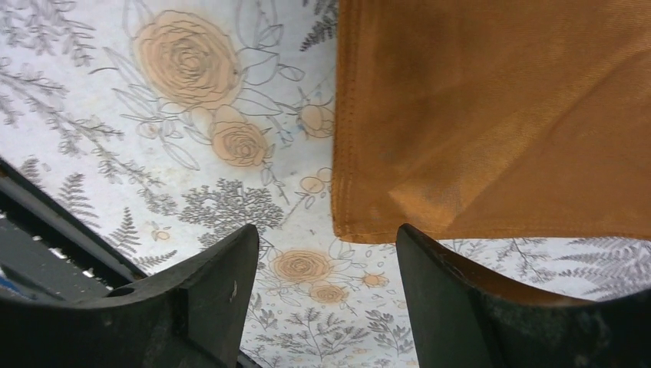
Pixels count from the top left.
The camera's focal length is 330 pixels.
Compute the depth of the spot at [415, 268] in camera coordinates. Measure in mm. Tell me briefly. Seen from the camera, the spot at [415, 268] lies at a depth of 116 mm.
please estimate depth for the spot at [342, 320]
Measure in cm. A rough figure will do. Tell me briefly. The range from the camera to the spot at [342, 320] is 29 cm.
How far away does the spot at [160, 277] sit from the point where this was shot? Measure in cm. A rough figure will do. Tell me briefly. Relative to the camera, the spot at [160, 277] sits at a depth of 9 cm.
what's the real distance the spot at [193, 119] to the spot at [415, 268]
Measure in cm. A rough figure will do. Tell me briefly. Measured point to point, the spot at [193, 119] and the spot at [415, 268] are 11 cm apart.
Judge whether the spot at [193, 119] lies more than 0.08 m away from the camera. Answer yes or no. yes
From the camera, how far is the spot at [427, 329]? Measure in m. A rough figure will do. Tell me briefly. The spot at [427, 329] sits 0.10 m from the camera.
